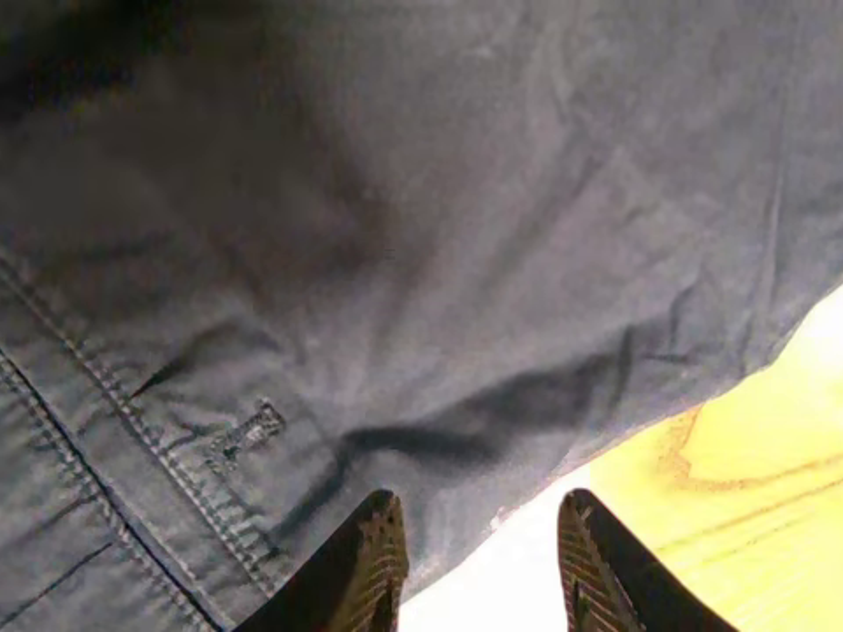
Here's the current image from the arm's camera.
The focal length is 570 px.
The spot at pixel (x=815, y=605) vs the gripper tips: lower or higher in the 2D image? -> lower
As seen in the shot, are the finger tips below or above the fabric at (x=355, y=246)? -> below
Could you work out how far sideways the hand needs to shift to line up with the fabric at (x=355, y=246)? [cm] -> 3.6cm to the left
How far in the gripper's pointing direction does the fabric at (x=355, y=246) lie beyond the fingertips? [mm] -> approx. 89mm
